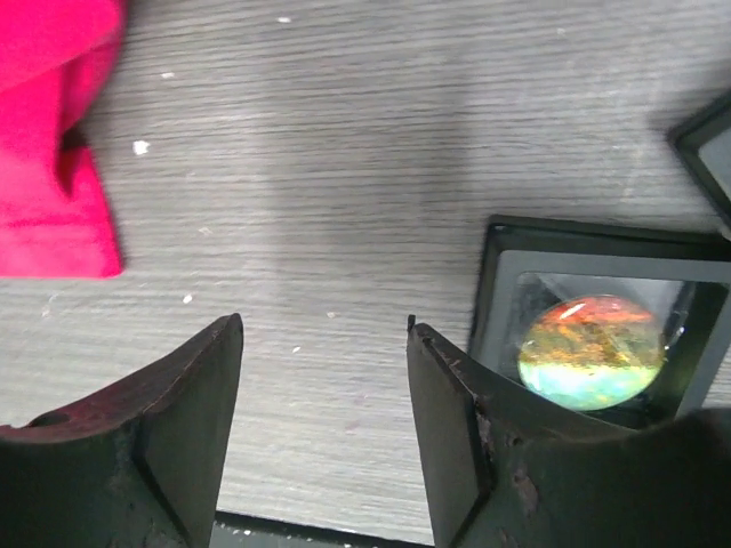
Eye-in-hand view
Question: Which is further into the scene, the spot at pixel (x=151, y=384) or the spot at pixel (x=254, y=508)? Use a full sentence.
Answer: Looking at the spot at pixel (x=151, y=384) and the spot at pixel (x=254, y=508), the one further back is the spot at pixel (x=254, y=508).

Question: Depth reading at the spot at pixel (x=379, y=74) (m)? Use a full sentence.
Answer: The distance from the camera to the spot at pixel (x=379, y=74) is 0.150 m.

Question: Is the spot at pixel (x=94, y=241) nearer the camera than the spot at pixel (x=201, y=510) is?
Answer: no

Question: What distance is the spot at pixel (x=110, y=206) from the camera at (m)? Use a full sentence.
Answer: Measured from the camera, the spot at pixel (x=110, y=206) is 0.187 m away.

